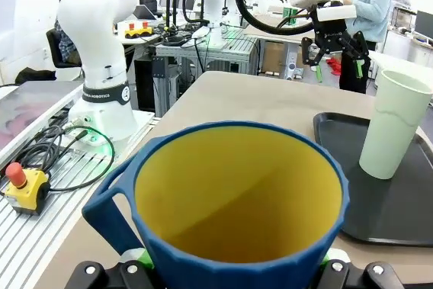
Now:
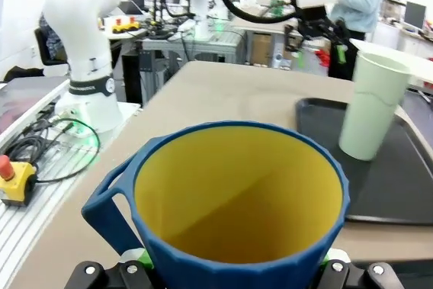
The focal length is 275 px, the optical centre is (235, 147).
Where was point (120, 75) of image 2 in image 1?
[133, 79]
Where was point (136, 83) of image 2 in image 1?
[148, 89]
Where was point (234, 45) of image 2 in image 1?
[247, 53]
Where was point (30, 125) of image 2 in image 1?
[42, 131]
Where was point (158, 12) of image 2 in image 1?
[171, 18]
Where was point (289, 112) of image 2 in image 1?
[307, 127]
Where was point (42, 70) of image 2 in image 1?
[54, 72]
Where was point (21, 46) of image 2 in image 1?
[33, 47]
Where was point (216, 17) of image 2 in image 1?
[229, 24]
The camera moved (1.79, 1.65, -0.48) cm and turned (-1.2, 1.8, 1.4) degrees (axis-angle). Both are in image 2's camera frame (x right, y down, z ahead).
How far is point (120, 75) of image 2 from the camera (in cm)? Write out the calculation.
Same point in image 1: (133, 79)
Lens distortion: too large to triangulate
Depth by eye ≈ 232.0 cm
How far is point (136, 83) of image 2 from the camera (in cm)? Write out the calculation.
Same point in image 1: (148, 89)
Lens distortion: too large to triangulate
Depth by eye ≈ 220.5 cm
